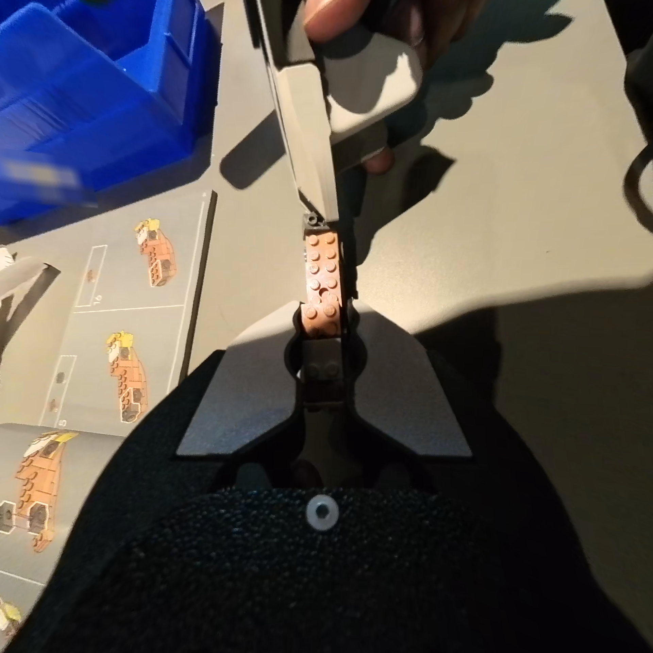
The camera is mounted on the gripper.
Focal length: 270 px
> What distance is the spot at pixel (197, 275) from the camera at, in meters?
~0.192 meters
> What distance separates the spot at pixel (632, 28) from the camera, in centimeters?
~14.6 centimeters
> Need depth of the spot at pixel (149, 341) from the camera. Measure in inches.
~7.5 inches
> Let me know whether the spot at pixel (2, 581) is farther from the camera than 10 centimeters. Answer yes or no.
yes
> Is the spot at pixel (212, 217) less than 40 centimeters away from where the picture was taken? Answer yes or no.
yes
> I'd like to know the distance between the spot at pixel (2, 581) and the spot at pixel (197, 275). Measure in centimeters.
~18.8 centimeters
